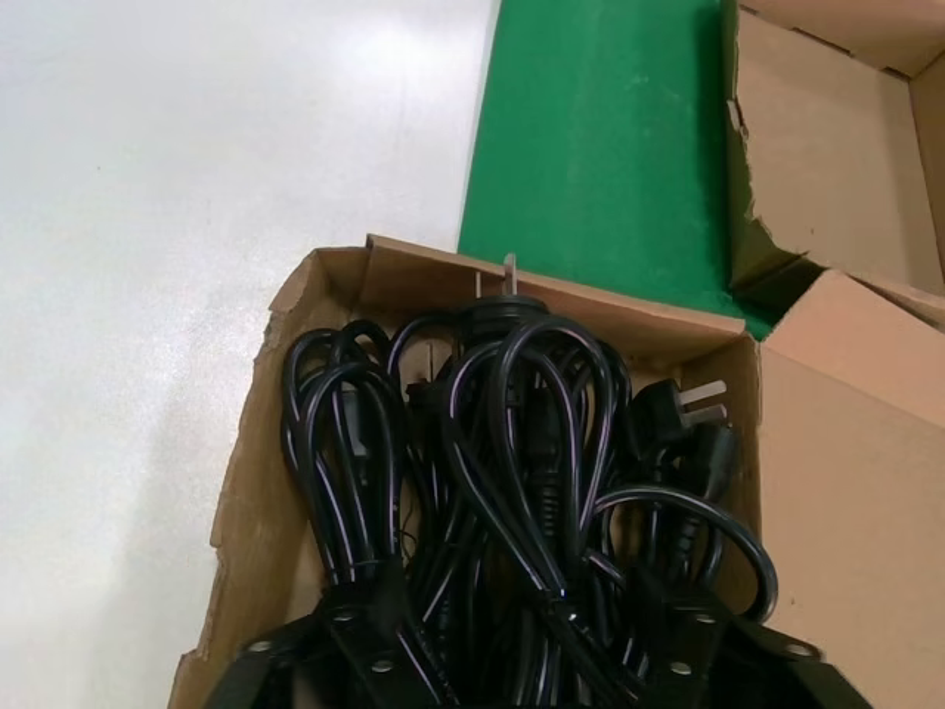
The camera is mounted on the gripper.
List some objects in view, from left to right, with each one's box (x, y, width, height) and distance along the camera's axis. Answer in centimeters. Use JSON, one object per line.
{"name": "brown cardboard box", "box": [170, 238, 775, 471], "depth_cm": 29.1}
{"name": "green mat", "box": [459, 0, 310, 337], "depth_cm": 34.6}
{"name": "brown cardboard box", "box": [725, 0, 220, 309], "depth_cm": 42.2}

